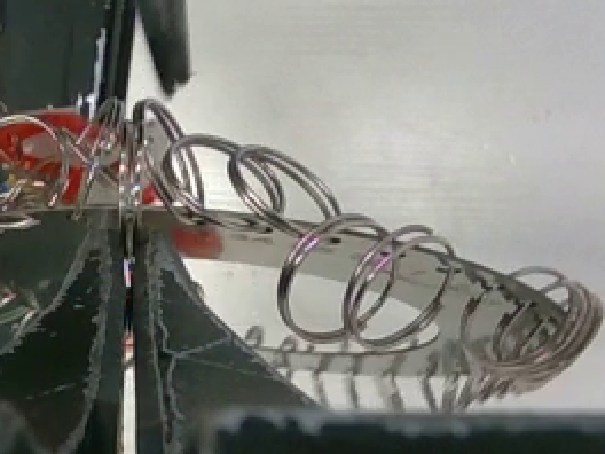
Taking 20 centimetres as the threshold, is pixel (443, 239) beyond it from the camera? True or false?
true

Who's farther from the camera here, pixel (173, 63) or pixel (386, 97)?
pixel (386, 97)

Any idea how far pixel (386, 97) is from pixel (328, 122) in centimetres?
2.8 centimetres

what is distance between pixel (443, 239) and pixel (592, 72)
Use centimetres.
9.7 centimetres

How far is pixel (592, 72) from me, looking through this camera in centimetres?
40.4 centimetres

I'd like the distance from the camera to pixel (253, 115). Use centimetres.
41.8 centimetres

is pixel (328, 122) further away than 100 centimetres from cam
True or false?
false

